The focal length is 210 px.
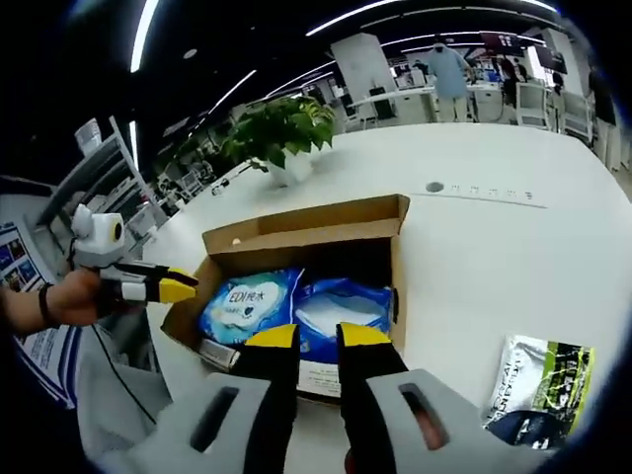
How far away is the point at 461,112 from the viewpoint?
1700 mm

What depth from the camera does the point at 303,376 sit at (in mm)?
135

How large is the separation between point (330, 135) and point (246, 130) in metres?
0.245

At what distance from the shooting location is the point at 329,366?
13.7 cm

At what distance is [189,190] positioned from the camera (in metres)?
4.534

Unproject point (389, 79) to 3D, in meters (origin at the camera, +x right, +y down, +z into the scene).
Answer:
(1.779, -3.779, 3.838)

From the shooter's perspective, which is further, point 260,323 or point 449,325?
point 260,323

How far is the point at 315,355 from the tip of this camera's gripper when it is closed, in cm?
6.4

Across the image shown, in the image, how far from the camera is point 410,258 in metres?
0.268

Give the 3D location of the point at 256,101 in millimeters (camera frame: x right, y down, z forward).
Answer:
(-1706, -3737, 4834)

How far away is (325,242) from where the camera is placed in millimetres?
221

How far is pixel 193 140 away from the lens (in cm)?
466.8

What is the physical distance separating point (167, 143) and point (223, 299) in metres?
6.225

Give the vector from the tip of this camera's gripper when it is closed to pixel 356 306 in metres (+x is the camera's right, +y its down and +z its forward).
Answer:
(0.026, 0.013, 0.057)

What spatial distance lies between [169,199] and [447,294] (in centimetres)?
580.8

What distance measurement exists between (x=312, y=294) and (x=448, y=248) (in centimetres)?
19.8

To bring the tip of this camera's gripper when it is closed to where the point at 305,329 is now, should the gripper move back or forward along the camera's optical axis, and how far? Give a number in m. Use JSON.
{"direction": "forward", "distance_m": 0.056}

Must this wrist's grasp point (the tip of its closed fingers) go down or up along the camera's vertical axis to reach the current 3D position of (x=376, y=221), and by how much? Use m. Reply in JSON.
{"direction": "up", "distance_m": 0.075}

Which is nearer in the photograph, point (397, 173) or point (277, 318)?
point (277, 318)

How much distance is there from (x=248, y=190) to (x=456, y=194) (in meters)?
0.779

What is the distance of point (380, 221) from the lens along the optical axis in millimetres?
315

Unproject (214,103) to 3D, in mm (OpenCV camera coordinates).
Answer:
(-2854, -3656, 4476)

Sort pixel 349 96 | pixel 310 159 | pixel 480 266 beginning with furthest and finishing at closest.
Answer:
pixel 349 96
pixel 310 159
pixel 480 266

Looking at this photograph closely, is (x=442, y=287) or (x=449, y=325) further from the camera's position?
(x=442, y=287)

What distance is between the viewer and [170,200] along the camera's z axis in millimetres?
4359

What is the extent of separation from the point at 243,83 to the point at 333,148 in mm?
5602

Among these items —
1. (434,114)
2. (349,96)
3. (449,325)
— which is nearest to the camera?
(449,325)
